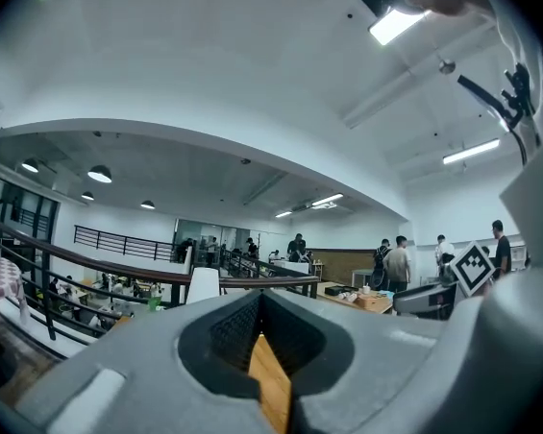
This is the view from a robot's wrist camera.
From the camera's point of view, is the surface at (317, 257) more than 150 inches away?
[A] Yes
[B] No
[A]
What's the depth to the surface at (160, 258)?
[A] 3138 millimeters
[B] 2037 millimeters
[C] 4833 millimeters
[C]
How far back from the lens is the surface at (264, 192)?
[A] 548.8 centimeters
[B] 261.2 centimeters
[A]
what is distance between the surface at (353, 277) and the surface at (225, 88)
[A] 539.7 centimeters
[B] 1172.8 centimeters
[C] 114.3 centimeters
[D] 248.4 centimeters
[A]
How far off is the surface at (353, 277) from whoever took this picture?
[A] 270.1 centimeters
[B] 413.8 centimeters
[B]
